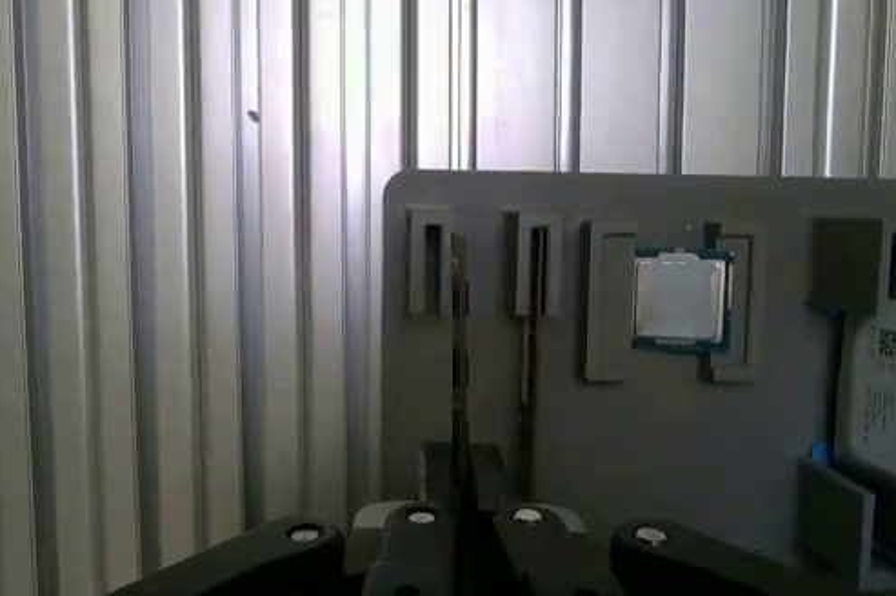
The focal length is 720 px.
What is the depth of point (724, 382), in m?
0.266
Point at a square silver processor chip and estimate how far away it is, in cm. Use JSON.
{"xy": [682, 288], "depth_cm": 25.5}
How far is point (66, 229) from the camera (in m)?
0.263
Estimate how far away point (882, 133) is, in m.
0.269
